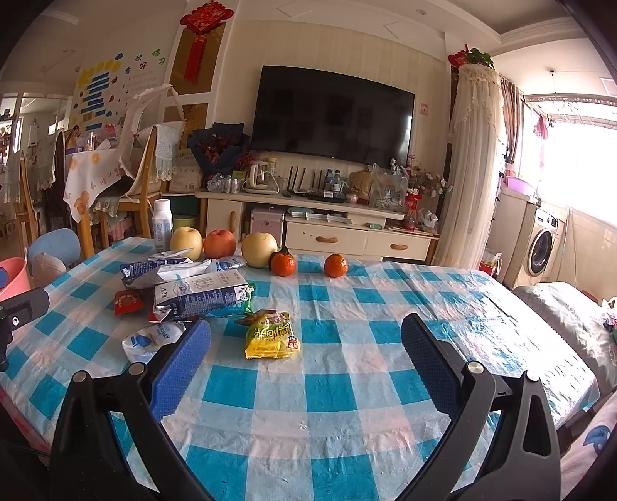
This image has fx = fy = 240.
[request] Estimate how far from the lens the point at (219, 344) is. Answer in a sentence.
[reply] Relative to the camera, the point at (219, 344) sits at a depth of 0.9 feet.
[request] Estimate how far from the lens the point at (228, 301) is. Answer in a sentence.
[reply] Relative to the camera, the point at (228, 301) sits at a depth of 1.0 feet.
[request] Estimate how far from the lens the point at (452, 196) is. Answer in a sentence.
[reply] Relative to the camera, the point at (452, 196) sits at a depth of 5.0 feet.
